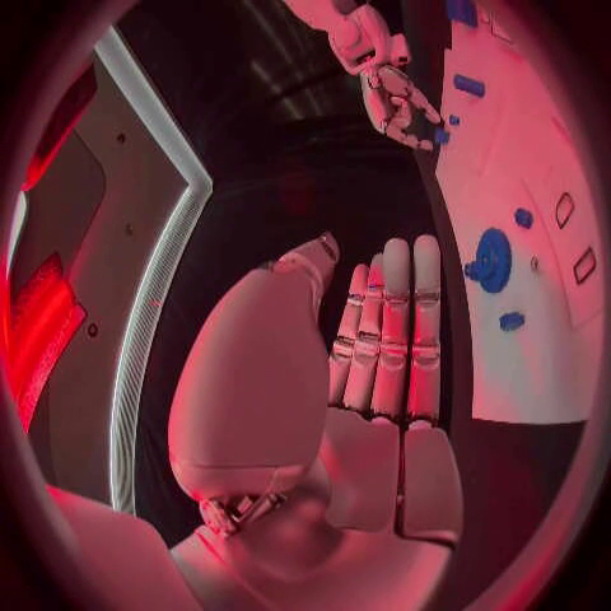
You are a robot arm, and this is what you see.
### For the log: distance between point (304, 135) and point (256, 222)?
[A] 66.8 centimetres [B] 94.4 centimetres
[A]

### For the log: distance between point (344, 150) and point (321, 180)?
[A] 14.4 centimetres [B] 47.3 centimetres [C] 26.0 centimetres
[C]

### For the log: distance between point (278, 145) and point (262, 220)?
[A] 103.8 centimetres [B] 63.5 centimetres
[B]

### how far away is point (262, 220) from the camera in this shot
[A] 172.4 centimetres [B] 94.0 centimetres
[B]

